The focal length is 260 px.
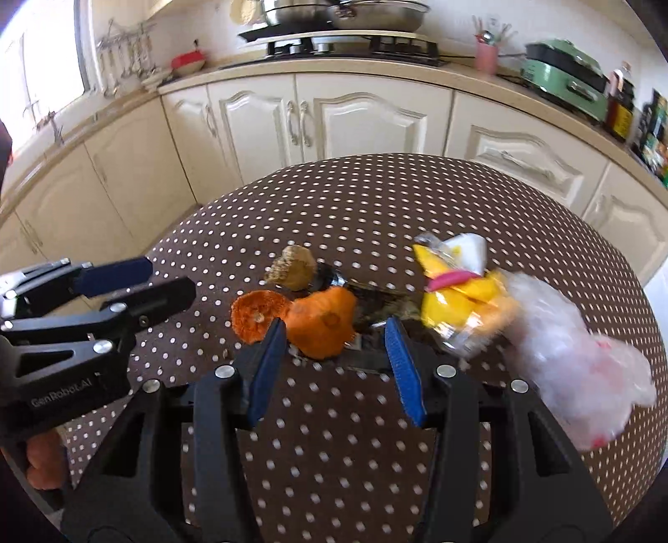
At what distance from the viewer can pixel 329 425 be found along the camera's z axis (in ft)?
0.361

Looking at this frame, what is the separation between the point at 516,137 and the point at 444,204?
1.287 ft

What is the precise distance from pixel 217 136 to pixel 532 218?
103.7 centimetres

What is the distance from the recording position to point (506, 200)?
237 mm

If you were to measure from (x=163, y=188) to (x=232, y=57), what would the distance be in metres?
0.933

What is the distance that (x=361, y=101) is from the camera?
54.1cm

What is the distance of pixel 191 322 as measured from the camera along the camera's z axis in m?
0.158

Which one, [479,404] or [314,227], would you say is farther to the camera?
[314,227]

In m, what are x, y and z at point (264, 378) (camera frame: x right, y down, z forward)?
(-0.024, 0.039, 0.076)

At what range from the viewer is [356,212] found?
0.724 feet

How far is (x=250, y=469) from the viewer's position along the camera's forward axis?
9.2cm

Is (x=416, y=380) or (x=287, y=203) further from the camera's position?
(x=287, y=203)

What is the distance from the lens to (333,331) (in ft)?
0.405

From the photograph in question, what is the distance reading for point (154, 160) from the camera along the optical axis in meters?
0.962

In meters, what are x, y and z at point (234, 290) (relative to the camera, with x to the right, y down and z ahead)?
(-0.074, 0.022, 0.174)

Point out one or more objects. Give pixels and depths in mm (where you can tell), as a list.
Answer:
- table [376, 200]: 233 mm
- bag [576, 359]
- wrapper [455, 292]

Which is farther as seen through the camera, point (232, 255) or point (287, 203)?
point (287, 203)

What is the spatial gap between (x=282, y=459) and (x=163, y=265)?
184 mm
